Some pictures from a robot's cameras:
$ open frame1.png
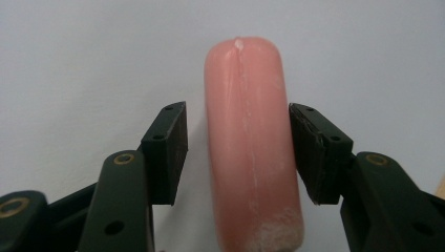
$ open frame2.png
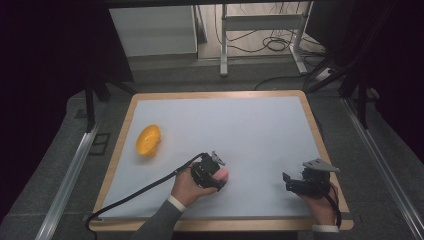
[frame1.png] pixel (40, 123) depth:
12.5 cm
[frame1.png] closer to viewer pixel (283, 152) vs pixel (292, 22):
pixel (283, 152)
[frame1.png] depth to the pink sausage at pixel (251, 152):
7.6 cm
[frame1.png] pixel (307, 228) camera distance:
12.3 cm
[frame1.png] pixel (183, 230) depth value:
11.9 cm
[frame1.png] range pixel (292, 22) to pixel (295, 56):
2.3 cm
